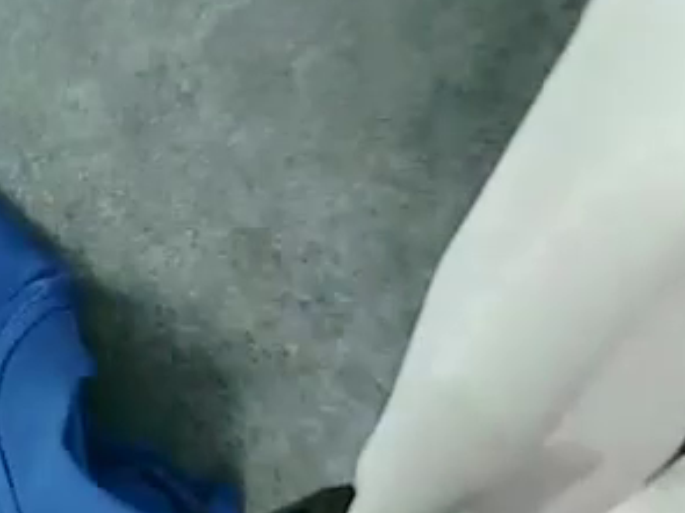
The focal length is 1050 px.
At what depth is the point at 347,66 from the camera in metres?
0.279

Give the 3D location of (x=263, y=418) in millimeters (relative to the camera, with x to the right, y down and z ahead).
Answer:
(-21, 43, 275)

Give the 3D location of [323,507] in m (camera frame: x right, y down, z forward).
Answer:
(-0.002, 0.031, 0.127)

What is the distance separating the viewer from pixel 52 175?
0.982 feet

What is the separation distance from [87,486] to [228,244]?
0.267 feet

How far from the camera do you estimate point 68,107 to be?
30.0 cm

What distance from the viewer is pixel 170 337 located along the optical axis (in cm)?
28.5

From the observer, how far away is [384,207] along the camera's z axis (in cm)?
27.2

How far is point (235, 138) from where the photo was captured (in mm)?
285

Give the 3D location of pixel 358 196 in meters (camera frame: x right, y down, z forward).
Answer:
(0.004, -0.016, 0.274)

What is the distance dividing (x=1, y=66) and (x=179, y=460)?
0.121m

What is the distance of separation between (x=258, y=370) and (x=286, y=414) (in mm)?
14

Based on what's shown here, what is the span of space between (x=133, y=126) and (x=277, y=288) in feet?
0.199

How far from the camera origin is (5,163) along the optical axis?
304mm

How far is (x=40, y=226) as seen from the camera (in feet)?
0.980

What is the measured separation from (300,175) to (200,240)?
0.032m

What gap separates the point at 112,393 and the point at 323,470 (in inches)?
2.46

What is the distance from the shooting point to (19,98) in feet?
0.998
